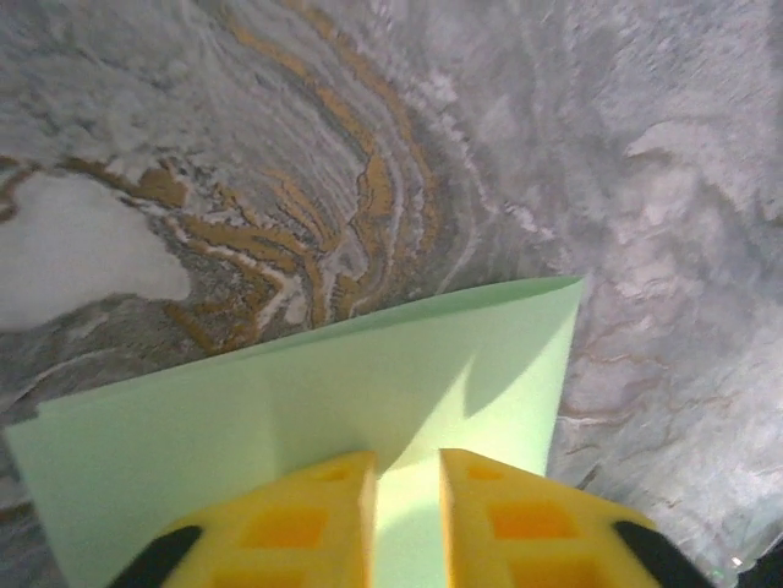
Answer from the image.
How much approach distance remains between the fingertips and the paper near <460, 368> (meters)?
0.014 m.
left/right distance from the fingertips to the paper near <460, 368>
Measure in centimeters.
1.2 cm right.
